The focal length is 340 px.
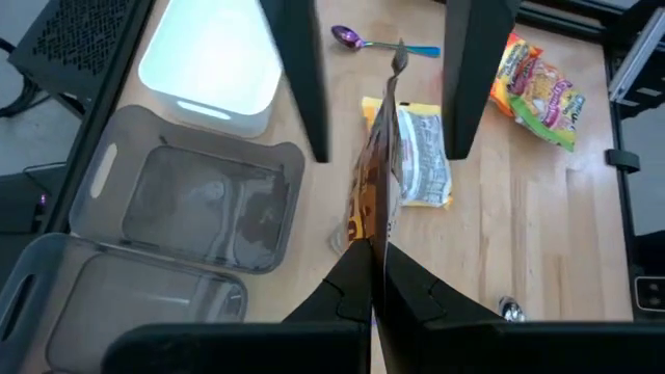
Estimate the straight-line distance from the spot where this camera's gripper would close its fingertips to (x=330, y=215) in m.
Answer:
0.314

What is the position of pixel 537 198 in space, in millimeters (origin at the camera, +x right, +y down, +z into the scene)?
(292, 12, 481)

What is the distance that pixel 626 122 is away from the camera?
0.555 m

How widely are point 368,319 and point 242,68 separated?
1.458 ft

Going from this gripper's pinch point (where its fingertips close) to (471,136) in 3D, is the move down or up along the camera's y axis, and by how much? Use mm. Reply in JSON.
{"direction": "up", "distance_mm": 34}

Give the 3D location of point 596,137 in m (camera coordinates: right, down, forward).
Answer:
(0.418, -0.084, 0.532)

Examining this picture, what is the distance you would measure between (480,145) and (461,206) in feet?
0.326

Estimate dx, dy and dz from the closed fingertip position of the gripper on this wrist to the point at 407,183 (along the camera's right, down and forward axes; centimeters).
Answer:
(7.9, -2.8, 30.4)

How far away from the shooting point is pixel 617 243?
19.12 inches

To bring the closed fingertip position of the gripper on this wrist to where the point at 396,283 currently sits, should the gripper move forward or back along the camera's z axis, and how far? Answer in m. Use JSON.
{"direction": "back", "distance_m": 0.035}

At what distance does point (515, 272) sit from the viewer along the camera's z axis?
1.461 feet

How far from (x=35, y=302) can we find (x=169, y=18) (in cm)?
32.0

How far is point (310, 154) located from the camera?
17.33 inches

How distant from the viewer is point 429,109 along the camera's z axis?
462 mm

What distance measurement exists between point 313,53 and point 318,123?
0.060 feet

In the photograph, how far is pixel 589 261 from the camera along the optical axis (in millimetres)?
469

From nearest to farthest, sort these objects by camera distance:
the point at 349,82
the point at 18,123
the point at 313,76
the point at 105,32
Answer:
the point at 313,76 → the point at 349,82 → the point at 105,32 → the point at 18,123

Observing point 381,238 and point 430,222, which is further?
point 430,222

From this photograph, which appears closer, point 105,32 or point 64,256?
point 64,256

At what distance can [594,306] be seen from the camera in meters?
0.452

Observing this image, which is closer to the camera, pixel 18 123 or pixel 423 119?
pixel 423 119

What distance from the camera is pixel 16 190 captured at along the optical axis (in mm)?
684

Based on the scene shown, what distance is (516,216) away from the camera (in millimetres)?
468

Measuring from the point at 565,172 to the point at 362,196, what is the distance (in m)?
0.517

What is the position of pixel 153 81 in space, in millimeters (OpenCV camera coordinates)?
(-189, -113, 347)

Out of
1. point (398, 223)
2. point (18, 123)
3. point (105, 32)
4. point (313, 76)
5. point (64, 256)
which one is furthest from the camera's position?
point (18, 123)

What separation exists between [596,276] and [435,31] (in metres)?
0.431
